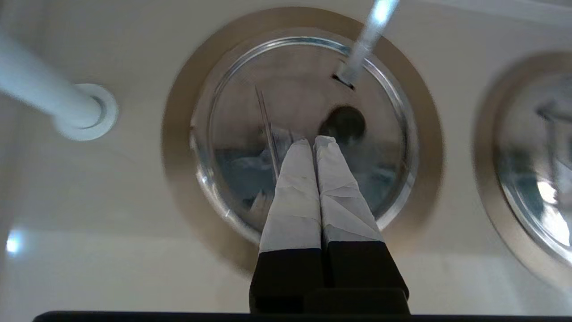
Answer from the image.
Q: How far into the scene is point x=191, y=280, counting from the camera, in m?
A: 0.272 meters.
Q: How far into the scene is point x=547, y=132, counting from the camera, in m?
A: 0.356 meters.
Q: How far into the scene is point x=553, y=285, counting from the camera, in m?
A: 0.324 meters.
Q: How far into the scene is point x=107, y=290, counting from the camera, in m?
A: 0.259 meters.
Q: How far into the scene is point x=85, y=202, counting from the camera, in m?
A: 0.271 meters.
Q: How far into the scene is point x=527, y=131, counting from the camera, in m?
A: 0.356 meters.
